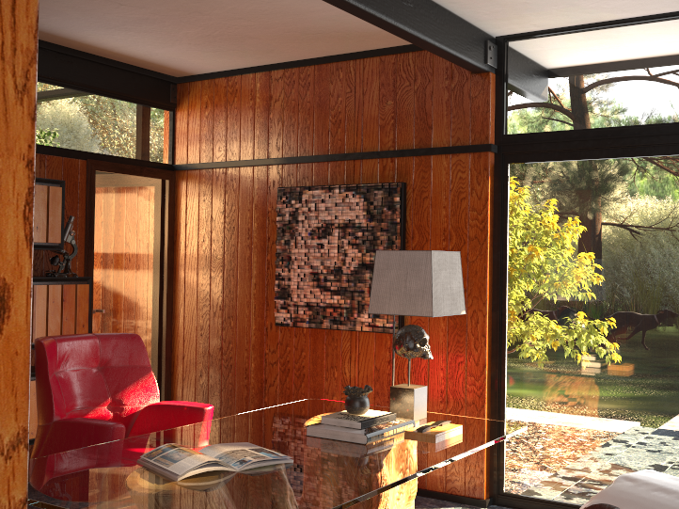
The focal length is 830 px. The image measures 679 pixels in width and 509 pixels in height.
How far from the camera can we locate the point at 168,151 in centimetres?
583

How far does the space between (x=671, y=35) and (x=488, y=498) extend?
260 centimetres

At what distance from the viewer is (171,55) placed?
5206 millimetres

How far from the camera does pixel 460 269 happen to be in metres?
3.66

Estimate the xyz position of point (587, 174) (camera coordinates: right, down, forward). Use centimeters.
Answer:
(129, -42, 429)

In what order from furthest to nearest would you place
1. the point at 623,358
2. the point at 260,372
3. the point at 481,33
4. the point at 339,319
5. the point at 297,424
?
the point at 260,372 > the point at 339,319 > the point at 481,33 > the point at 623,358 > the point at 297,424

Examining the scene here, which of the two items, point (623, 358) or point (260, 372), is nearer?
point (623, 358)

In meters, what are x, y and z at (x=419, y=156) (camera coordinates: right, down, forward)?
(0.46, -0.56, 4.76)

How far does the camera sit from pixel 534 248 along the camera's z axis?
14.6ft

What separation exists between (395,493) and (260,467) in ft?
2.83

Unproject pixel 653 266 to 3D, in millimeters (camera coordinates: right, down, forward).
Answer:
(1566, 61, 4098)

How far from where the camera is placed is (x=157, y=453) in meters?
2.80

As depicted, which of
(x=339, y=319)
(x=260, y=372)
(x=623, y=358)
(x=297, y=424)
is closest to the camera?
(x=297, y=424)

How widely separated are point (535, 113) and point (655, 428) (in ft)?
5.73

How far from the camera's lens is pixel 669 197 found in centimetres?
406

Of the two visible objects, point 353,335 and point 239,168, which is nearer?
point 353,335

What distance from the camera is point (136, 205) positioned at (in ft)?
19.4

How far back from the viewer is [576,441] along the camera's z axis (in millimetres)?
4300

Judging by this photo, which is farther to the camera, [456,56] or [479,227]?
[479,227]

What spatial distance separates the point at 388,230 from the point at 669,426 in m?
1.82

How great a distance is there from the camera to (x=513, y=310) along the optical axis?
4.51m

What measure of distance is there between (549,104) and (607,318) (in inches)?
46.1

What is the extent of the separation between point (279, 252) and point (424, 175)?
42.7 inches
